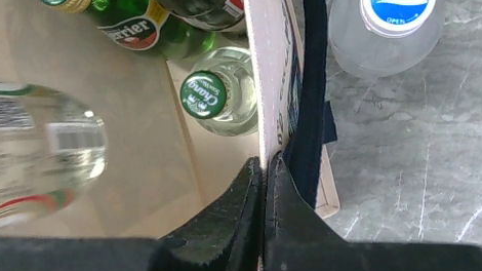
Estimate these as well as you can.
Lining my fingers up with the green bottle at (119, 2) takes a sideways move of 9.6 cm to the left.
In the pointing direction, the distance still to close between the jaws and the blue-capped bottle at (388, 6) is 6.2 cm.
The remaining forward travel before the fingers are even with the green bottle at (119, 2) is 13.4 cm.
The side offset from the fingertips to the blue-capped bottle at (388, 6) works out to 5.0 cm to the right.
